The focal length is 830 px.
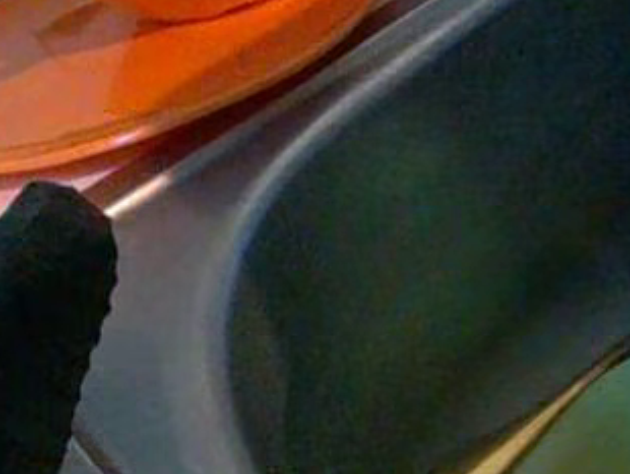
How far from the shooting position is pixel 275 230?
9.04 inches

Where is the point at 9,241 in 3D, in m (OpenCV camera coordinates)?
(-0.031, 0.000, 0.085)

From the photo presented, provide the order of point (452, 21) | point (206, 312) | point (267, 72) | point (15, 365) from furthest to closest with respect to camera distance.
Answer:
point (452, 21)
point (267, 72)
point (206, 312)
point (15, 365)

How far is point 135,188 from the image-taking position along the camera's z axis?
9.46 inches

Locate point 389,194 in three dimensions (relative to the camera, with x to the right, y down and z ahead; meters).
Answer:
(0.025, -0.014, 0.270)

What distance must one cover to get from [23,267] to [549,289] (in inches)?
11.33

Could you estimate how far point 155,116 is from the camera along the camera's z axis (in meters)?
0.238

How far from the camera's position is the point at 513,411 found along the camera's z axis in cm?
33.7

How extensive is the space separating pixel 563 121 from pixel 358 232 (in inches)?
4.38

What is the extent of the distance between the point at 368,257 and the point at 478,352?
0.086m

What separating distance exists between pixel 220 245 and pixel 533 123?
15.1cm

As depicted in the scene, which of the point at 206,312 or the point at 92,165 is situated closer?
the point at 206,312

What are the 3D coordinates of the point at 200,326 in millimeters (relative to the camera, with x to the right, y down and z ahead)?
(-26, 21, 192)

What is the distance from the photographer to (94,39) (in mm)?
337

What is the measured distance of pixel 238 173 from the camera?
238mm

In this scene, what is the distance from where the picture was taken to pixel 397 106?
0.266 meters

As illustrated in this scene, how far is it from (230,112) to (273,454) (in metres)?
0.119

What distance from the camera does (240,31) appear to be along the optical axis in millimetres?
303

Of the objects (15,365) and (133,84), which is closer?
(15,365)

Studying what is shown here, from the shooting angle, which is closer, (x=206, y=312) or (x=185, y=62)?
(x=206, y=312)

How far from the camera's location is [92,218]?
0.098m

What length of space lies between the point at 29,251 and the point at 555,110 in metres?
0.266

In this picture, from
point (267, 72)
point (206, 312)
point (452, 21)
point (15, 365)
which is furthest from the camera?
point (452, 21)
